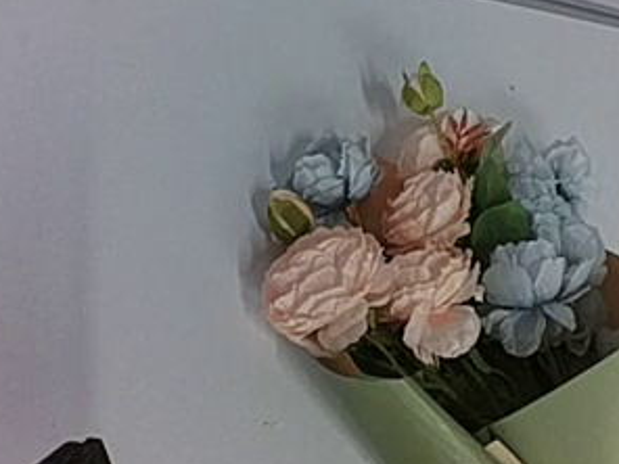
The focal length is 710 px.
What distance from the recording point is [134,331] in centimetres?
37.1

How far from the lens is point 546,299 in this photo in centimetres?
37.9

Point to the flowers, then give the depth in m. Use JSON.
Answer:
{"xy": [417, 256], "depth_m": 0.381}

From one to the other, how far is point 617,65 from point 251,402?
0.481 metres

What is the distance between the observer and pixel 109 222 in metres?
0.392

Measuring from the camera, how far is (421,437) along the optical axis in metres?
0.331

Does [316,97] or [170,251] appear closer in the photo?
[170,251]

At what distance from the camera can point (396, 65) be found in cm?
52.0

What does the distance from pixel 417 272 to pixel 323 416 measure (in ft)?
0.315

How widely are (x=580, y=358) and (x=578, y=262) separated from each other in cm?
5.8

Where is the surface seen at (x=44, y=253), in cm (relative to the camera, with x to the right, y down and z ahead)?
(-14.3, 1.5, 37.0)

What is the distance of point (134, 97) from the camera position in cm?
43.1

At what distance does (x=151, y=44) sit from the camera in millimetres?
451

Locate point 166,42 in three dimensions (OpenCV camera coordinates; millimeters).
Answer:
(-97, -123, 456)

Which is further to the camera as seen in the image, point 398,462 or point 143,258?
point 143,258

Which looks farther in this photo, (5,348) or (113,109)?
(113,109)

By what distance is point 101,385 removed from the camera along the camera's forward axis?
1.158ft

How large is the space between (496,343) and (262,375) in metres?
0.133
